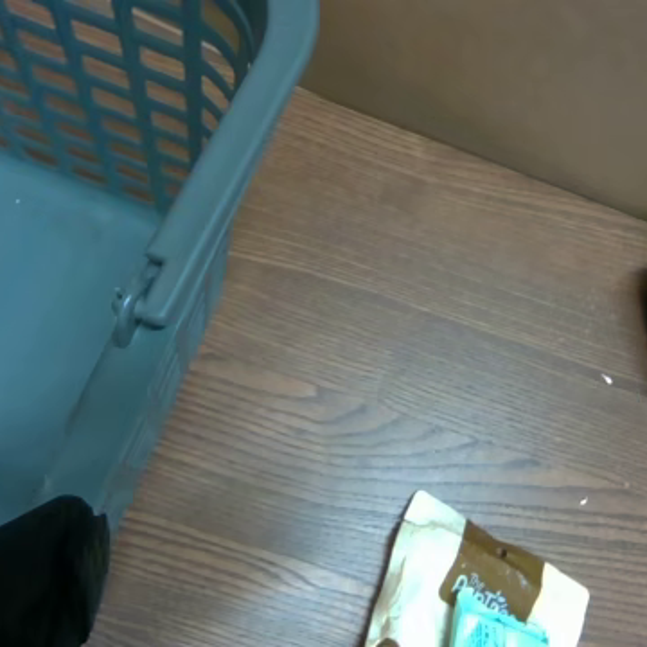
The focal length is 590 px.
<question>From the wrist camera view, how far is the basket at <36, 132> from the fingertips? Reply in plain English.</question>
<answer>The separation between the fingertips and the basket measures 40.3 centimeters.</answer>
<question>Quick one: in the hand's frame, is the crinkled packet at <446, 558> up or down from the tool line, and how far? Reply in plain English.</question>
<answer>The TCP, moving up or down in the gripper's frame to center on the crinkled packet at <446, 558>, needs to go 26.0 centimeters down.</answer>
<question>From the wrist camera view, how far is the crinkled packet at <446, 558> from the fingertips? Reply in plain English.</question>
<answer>The separation between the fingertips and the crinkled packet at <446, 558> measures 35.0 centimeters.</answer>
